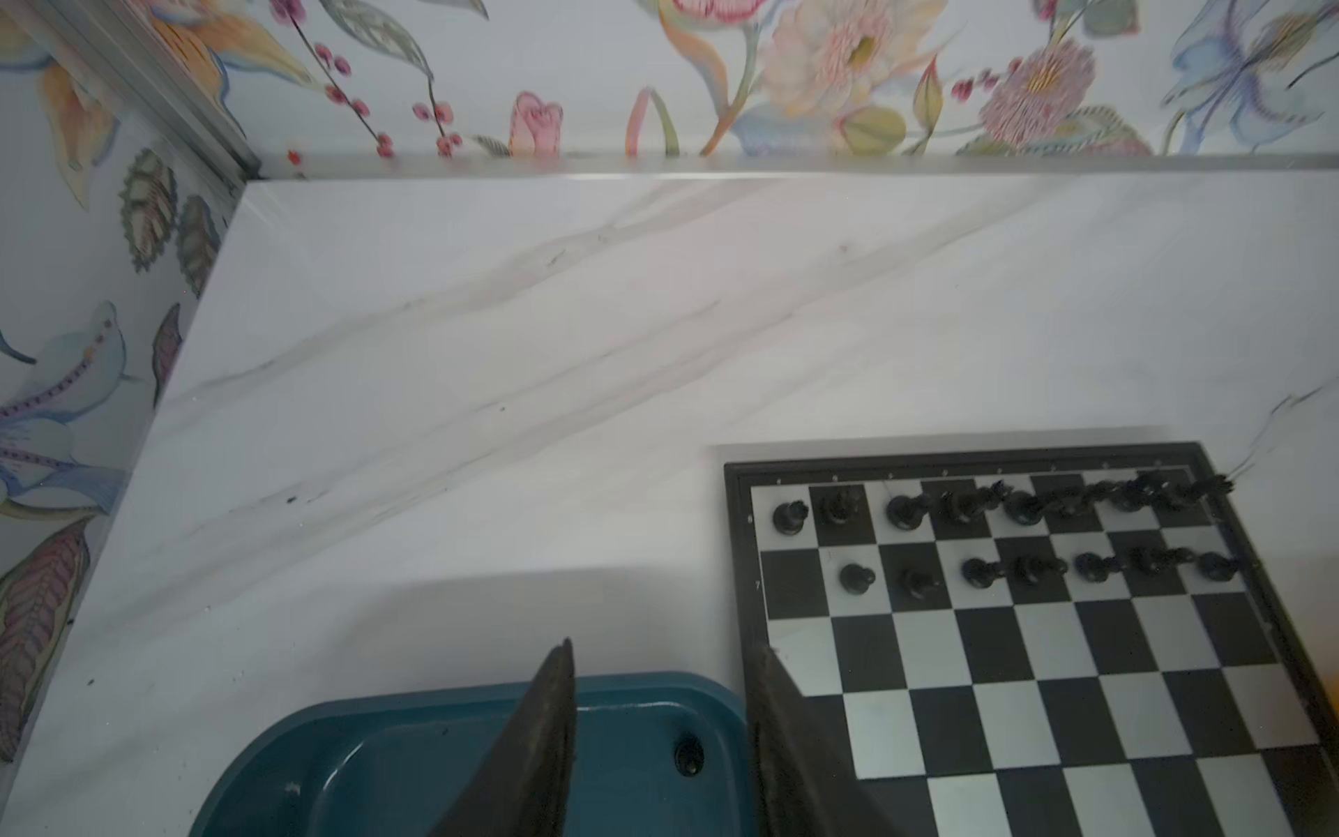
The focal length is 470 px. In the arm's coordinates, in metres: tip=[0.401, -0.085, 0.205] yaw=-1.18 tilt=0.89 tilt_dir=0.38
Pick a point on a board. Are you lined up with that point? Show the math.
Board: at (1067, 707)
Where the gripper would land if lowered straight down: (652, 650)
Gap right in the picture ≈ 0.221 m
Gap up in the picture ≈ -0.027 m
Picture right, in the arm's axes = (cos(yaw), sin(yaw)) = (cos(-1.18), sin(-1.18)) = (0.381, -0.925)
Picture up, in the arm's axes = (-sin(yaw), cos(yaw)) = (0.925, 0.381)
Move = gap right × picture right + gap up × picture up = 0.221 × (0.381, -0.925) + (-0.027) × (0.925, 0.381) = (0.059, -0.215) m
Target = tip + move = (0.401, -0.085) + (0.059, -0.215) = (0.460, -0.300) m
Length of the move = √(0.059² + (-0.215)²) = 0.223 m
Lined up (within 0.02 m)? 0.223 ≥ 0.02, so no
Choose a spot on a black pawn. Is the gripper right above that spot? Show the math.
Black pawn: at (792, 513)
Where the gripper would land if lowered straight down: (652, 650)
Gap right in the picture ≈ 0.079 m
Gap up in the picture ≈ 0.066 m
Picture right, in the arm's axes = (cos(yaw), sin(yaw)) = (cos(-1.18), sin(-1.18)) = (0.381, -0.925)
Picture up, in the arm's axes = (-sin(yaw), cos(yaw)) = (0.925, 0.381)
Move = gap right × picture right + gap up × picture up = 0.079 × (0.381, -0.925) + 0.066 × (0.925, 0.381) = (0.091, -0.048) m
Target = tip + move = (0.401, -0.085) + (0.091, -0.048) = (0.492, -0.133) m
Length of the move = √(0.091² + (-0.048)²) = 0.103 m
Lined up (within 0.02 m)? 0.103 ≥ 0.02, so no
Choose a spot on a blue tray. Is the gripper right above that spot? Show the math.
Blue tray: at (365, 765)
Where the gripper would land if lowered straight down: (652, 650)
Gap right in the picture ≈ -0.152 m
Gap up in the picture ≈ -0.051 m
Picture right, in the arm's axes = (cos(yaw), sin(yaw)) = (cos(-1.18), sin(-1.18)) = (0.381, -0.925)
Picture up, in the arm's axes = (-sin(yaw), cos(yaw)) = (0.925, 0.381)
Move = gap right × picture right + gap up × picture up = -0.152 × (0.381, -0.925) + (-0.051) × (0.925, 0.381) = (-0.105, 0.121) m
Target = tip + move = (0.401, -0.085) + (-0.105, 0.121) = (0.296, 0.036) m
Length of the move = √((-0.105)² + 0.121²) = 0.160 m
Lined up (within 0.02 m)? 0.160 ≥ 0.02, so no
